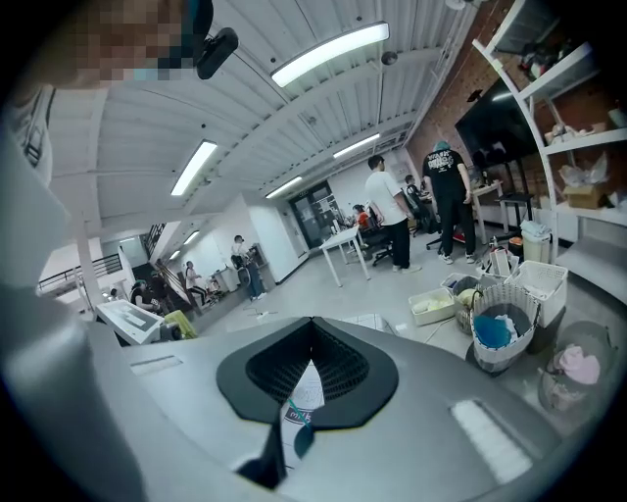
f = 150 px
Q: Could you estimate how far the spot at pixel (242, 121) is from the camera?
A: Approx. 1.62 metres
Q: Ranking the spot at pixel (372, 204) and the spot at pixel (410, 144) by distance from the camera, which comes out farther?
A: The spot at pixel (410, 144)
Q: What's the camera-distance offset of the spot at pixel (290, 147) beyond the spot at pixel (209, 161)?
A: Approx. 0.78 metres
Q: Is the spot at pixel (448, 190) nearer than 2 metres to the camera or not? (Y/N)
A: Y
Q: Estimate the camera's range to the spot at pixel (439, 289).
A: Approx. 1.05 metres
